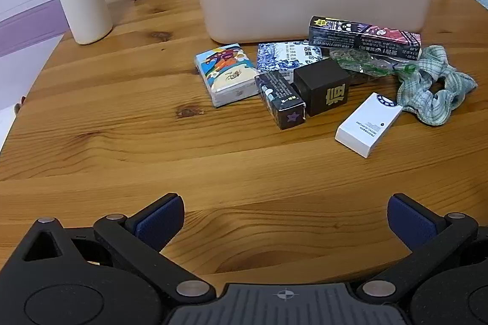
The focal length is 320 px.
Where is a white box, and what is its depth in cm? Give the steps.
Position in the image: (366, 125)
Edges: (353, 112), (383, 134)
Span in the image = sqrt((383 - 353)^2 + (134 - 112)^2) = 37 px
True span ≈ 3.1 cm
Depth = focal length * true span / span in the image = 320 * 3.1 / 37 = 26.8 cm
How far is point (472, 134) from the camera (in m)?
0.259
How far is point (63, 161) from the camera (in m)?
0.239
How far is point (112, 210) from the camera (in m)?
0.208
